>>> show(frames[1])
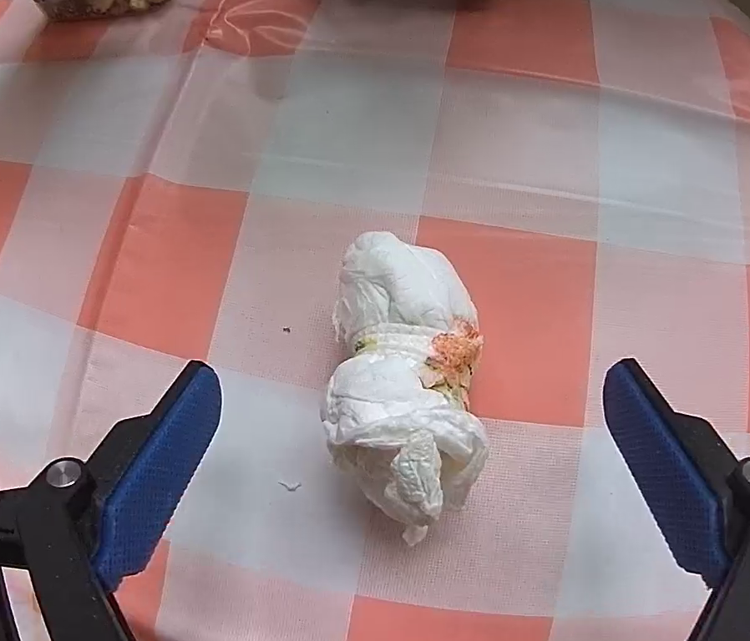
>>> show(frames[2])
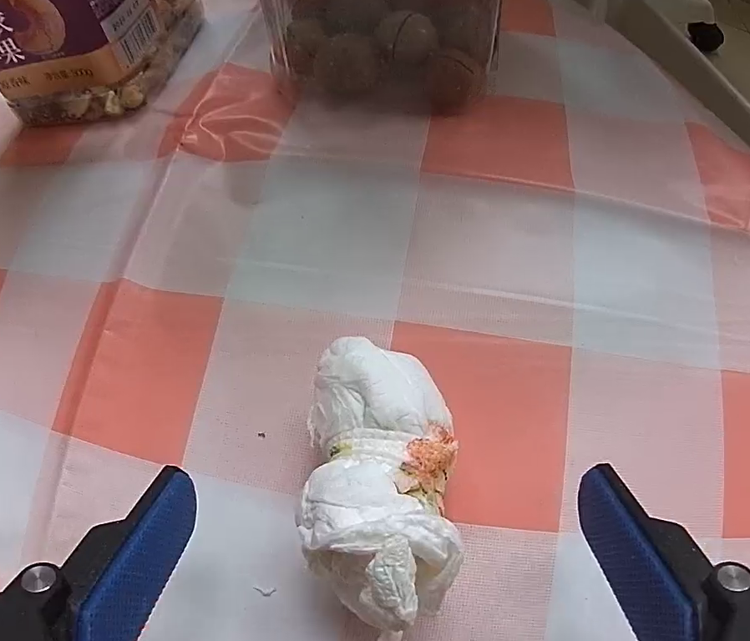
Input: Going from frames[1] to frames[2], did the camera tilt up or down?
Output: Up.
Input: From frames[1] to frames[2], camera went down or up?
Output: Up.
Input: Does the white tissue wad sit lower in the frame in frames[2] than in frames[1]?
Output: Yes.
